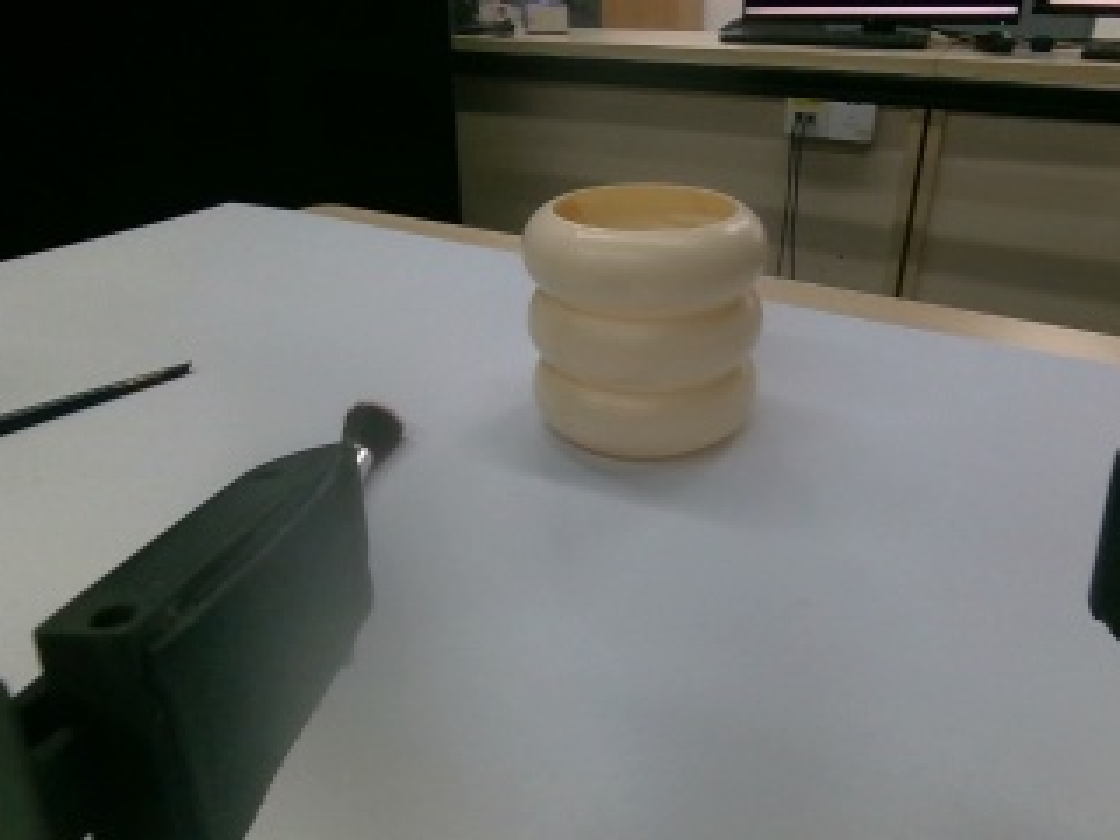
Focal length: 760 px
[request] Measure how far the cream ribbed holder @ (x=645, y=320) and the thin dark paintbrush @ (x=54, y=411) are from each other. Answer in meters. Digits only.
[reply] 0.293
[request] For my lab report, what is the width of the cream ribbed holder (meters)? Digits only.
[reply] 0.097
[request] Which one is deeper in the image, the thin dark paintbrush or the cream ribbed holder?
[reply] thin dark paintbrush
